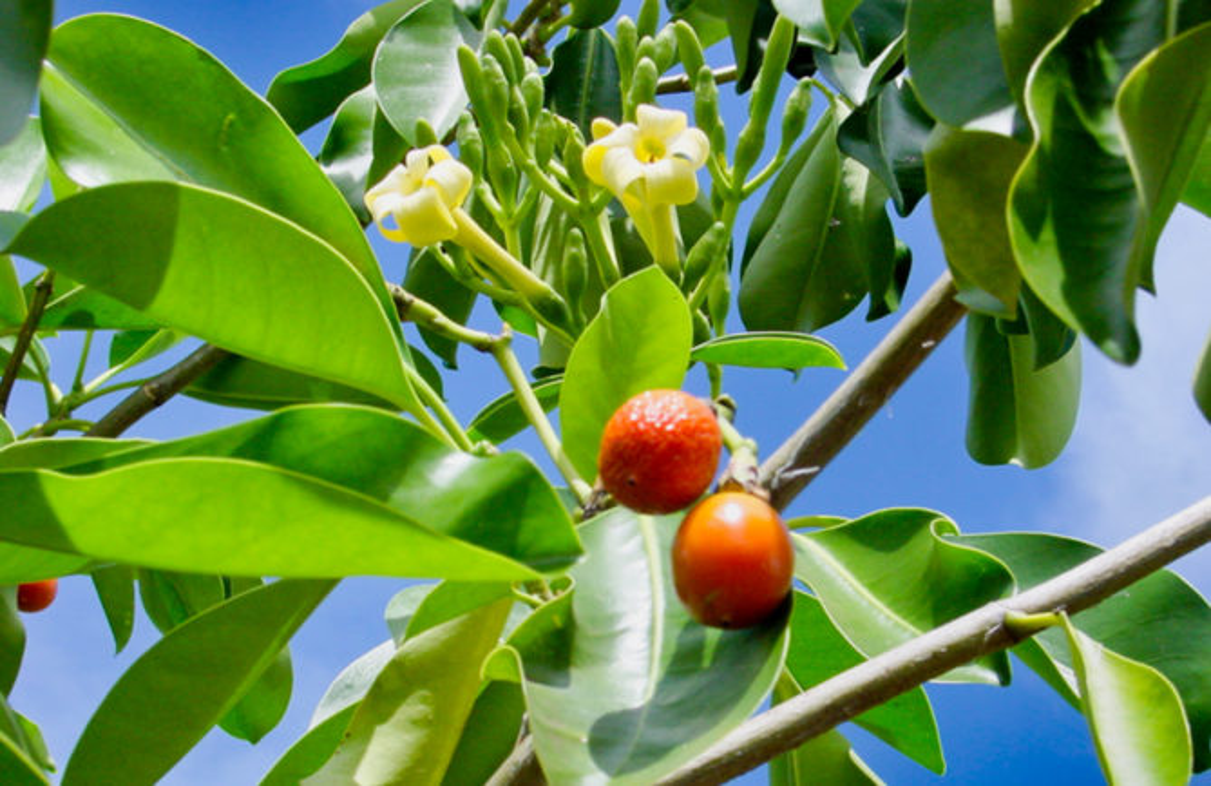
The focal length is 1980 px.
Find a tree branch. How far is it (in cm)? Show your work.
Pixel: (862, 393)
Edge pixels: (770, 498), (953, 281)
Size in the image = √((953 - 770)² + (498 - 281)²) = 284 px
True size ≈ 6.1 cm
Distance = focal length × true size / size in the image = 1980 × 6.1 / 284 = 42.5 cm
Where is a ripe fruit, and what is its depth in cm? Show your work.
Pixel: (732, 560)
Edge pixels: (730, 627), (735, 491)
Size in the image = √((735 - 730)² + (627 - 491)²) = 136 px
True size ≈ 2.3 cm
Distance = focal length × true size / size in the image = 1980 × 2.3 / 136 = 33.5 cm
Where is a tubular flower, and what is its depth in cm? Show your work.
Pixel: (650, 172)
Edge pixels: (638, 107), (672, 272)
Size in the image = √((672 - 638)² + (272 - 107)²) = 168 px
True size ≈ 3.5 cm
Distance = focal length × true size / size in the image = 1980 × 3.5 / 168 = 41.2 cm
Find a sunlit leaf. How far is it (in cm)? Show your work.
Pixel: (900, 582)
Edge pixels: (793, 540), (1007, 658)
Size in the image = √((1007 - 793)² + (658 - 540)²) = 244 px
True size ≈ 4.9 cm
Distance = focal length × true size / size in the image = 1980 × 4.9 / 244 = 39.8 cm
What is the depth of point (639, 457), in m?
0.34
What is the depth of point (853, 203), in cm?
53.1
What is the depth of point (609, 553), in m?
0.37
